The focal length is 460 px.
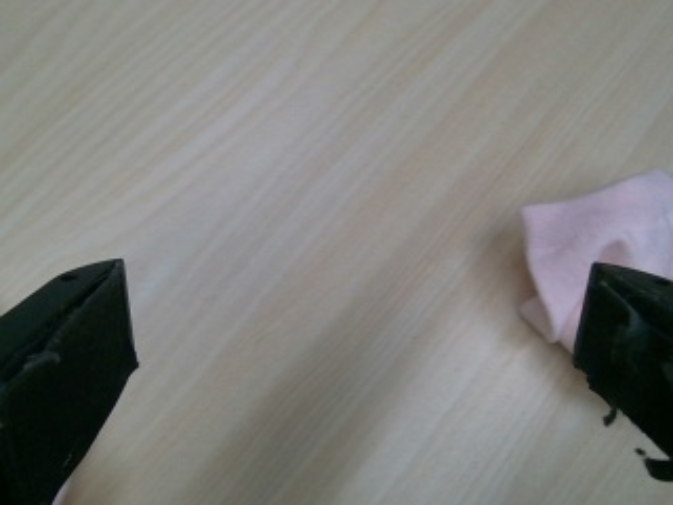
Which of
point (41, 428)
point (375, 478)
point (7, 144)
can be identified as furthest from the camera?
point (7, 144)

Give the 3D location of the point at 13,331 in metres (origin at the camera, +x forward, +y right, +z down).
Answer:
(0.061, -0.045, 0.011)

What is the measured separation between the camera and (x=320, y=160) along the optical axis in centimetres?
20.7

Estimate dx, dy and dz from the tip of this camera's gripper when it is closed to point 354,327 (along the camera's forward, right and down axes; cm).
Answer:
(7.1, 0.3, 2.4)

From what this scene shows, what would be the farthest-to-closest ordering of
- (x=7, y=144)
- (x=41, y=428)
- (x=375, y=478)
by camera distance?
(x=7, y=144) > (x=375, y=478) > (x=41, y=428)

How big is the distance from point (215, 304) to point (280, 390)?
43 millimetres

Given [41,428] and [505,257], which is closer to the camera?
[41,428]

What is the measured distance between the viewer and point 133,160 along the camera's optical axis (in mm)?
198

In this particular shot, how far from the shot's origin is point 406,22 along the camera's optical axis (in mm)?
239

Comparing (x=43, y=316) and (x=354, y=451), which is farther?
(x=354, y=451)

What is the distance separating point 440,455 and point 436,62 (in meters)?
0.182

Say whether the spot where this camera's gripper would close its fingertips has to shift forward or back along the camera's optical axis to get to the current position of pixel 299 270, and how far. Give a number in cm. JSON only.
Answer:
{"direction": "forward", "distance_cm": 7.6}

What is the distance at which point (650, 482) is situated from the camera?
176 millimetres

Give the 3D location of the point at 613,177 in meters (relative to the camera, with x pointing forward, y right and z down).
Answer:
(0.218, 0.128, -0.035)

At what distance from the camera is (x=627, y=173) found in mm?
219

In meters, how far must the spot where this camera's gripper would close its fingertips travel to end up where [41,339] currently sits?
0.069

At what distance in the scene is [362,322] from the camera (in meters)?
0.185

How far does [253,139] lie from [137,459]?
0.458ft

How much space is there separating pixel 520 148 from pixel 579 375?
10.4 centimetres

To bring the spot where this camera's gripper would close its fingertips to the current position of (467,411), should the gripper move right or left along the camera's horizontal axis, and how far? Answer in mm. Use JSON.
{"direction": "right", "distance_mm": 46}

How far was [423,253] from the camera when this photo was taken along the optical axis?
197 mm

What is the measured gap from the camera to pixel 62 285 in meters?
0.074

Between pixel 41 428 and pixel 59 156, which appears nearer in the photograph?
pixel 41 428

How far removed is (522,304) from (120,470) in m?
0.169

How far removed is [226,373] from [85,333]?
0.109m

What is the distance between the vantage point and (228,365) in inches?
6.87

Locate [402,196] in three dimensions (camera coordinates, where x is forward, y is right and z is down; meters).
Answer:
(0.205, 0.029, -0.025)
